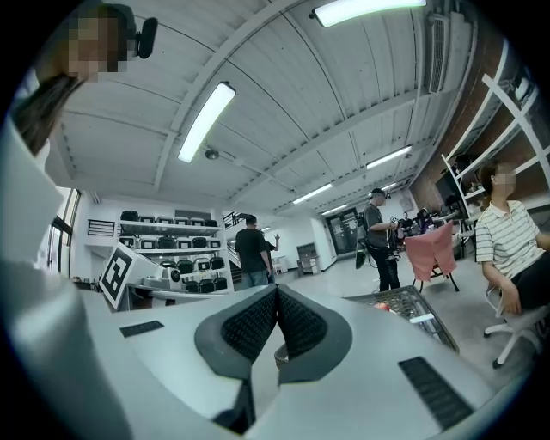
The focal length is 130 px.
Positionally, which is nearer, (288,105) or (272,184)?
(288,105)

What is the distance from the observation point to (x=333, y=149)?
8.230 feet

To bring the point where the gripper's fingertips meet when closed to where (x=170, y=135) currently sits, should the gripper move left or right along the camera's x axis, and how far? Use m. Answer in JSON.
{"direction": "left", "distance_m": 1.392}

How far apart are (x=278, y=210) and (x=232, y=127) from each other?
363.6 centimetres

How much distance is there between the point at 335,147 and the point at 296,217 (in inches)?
133.97

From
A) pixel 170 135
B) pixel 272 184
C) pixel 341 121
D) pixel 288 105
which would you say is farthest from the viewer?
pixel 272 184

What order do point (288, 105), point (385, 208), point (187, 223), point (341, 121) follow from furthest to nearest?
point (385, 208)
point (187, 223)
point (341, 121)
point (288, 105)

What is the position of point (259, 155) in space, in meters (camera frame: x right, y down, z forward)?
(-0.352, -1.282, 2.372)

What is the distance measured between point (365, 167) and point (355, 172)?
1.151ft

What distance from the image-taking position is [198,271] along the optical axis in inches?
81.18

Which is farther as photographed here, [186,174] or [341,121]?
[186,174]

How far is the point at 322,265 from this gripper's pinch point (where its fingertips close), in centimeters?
540.8

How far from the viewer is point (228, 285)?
2477 millimetres

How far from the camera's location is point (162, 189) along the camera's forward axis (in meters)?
2.428

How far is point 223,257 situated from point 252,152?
2.285 metres

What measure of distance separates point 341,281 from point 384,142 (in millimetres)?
3763

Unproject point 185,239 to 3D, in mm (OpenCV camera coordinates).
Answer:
(-1692, 353, 2082)

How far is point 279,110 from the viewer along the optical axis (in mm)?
1556

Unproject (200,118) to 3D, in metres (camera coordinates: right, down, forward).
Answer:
(-0.829, -1.110, 1.066)

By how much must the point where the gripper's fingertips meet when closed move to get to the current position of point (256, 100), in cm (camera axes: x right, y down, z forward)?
(-26.7, -165.9, 124.2)

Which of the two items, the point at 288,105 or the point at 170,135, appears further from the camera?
the point at 288,105

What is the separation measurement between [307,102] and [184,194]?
317.2 centimetres

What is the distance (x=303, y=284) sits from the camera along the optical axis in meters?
3.902

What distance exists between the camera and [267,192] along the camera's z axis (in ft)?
12.586

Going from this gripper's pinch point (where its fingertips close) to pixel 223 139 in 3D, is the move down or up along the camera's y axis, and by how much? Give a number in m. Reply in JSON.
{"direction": "up", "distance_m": 1.386}

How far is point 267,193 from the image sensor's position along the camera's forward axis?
389.6 cm

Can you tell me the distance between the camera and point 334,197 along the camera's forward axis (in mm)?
5271
